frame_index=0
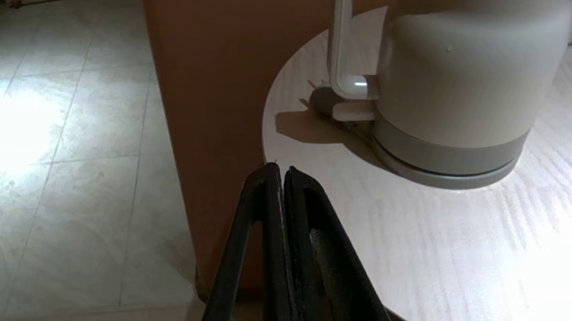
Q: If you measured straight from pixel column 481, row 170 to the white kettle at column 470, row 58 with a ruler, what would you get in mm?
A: 113 mm
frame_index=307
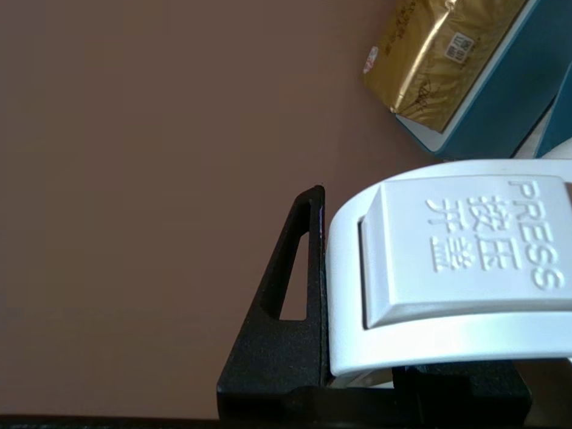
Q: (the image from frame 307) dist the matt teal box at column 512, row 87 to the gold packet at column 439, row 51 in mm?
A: 82 mm
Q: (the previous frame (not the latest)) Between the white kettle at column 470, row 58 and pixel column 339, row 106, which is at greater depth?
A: pixel column 339, row 106
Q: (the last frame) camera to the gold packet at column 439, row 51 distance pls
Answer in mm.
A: 305 mm
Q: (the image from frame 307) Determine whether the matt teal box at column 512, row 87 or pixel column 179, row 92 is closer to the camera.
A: the matt teal box at column 512, row 87
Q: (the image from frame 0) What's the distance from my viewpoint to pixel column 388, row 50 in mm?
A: 414 mm
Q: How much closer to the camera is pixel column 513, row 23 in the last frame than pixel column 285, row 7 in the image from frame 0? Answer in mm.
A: 438 mm
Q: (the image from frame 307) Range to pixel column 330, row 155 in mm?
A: 452 mm
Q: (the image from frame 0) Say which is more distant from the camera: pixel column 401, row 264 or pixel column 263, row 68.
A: pixel column 263, row 68
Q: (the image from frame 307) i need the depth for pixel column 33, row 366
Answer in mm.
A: 437 mm
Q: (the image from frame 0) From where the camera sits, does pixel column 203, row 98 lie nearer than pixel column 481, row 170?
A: no
